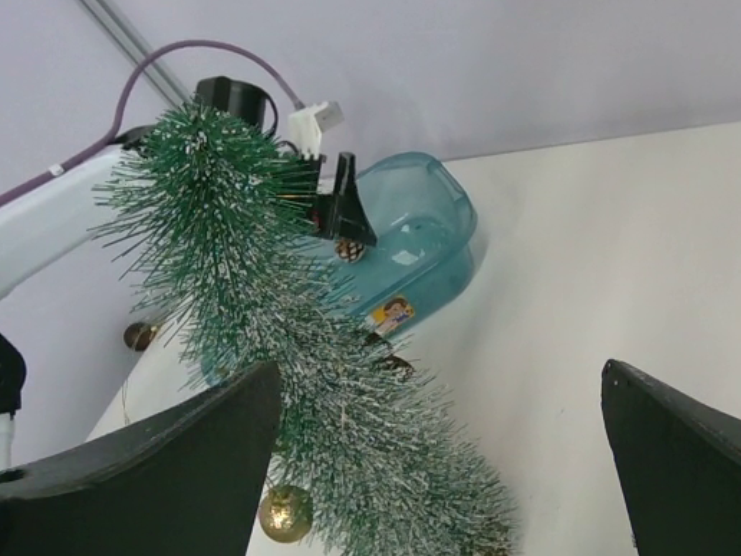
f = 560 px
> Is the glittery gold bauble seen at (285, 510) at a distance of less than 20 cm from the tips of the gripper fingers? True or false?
False
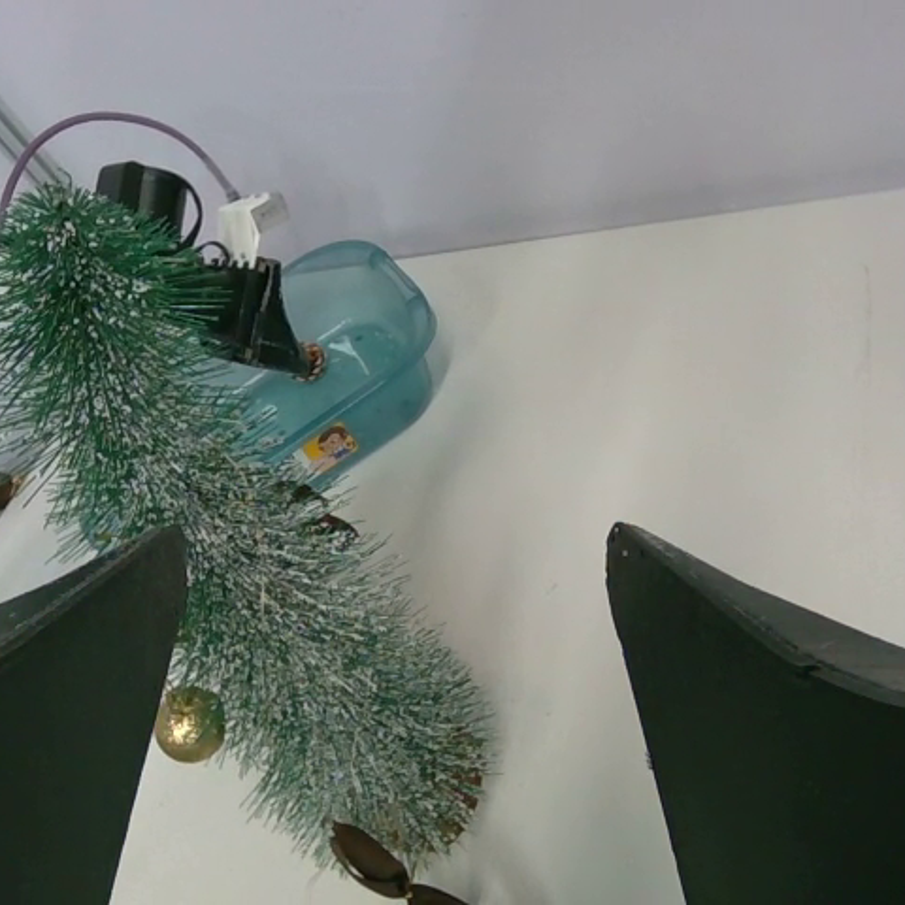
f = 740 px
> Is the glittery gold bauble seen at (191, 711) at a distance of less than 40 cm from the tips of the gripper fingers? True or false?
True
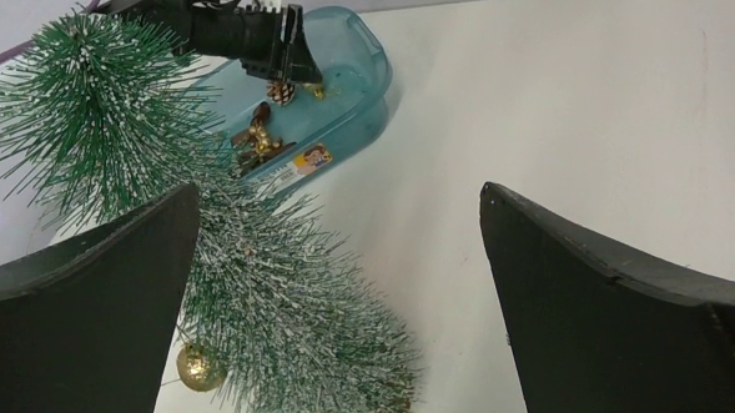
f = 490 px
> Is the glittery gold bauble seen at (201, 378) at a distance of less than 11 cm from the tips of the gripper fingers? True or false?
False
